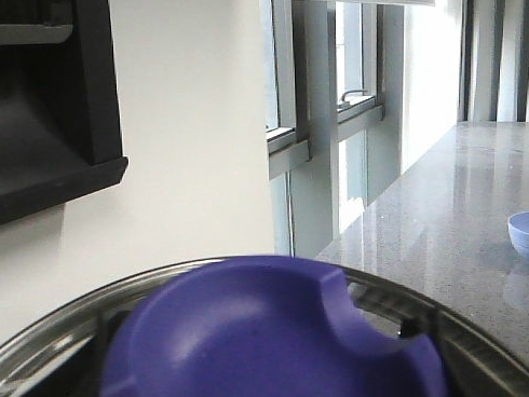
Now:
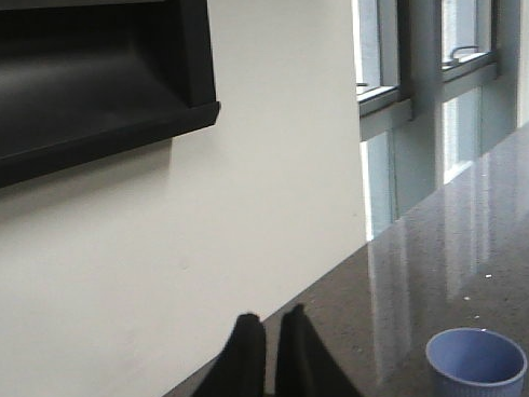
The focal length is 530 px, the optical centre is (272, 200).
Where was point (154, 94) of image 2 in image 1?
[47, 150]
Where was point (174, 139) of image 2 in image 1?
[69, 202]
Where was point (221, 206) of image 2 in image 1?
[125, 272]
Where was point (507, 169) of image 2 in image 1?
[404, 212]
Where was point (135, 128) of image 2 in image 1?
[22, 195]
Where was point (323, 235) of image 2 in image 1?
hidden
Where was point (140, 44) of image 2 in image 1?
[29, 91]
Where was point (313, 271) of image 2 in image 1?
hidden
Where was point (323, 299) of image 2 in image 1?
hidden
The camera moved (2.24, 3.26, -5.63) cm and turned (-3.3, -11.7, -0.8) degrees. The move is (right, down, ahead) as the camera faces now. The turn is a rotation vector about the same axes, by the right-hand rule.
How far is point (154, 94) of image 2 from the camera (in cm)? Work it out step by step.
Same point in image 1: (47, 150)
Lens distortion: small
With the camera's turn undone = (47, 150) rotated by (3.3, 11.7, 0.8) degrees = (166, 121)
Shift in y = 121 − 94 = 27 px
Pixels from centre = 121 − 200 = -79 px
Depth = (focal length × move down − pixels from centre × move ahead) ÷ shift = (530 × 3.26 − (-79) × (-5.63)) ÷ 27 = (1727.8 − 444.77) ÷ 27 = 1283.03 ÷ 27 = 47.5 cm
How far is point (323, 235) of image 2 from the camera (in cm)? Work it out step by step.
Same point in image 1: hidden, so can't triangulate
Depth by eye ≈ 83.1 cm
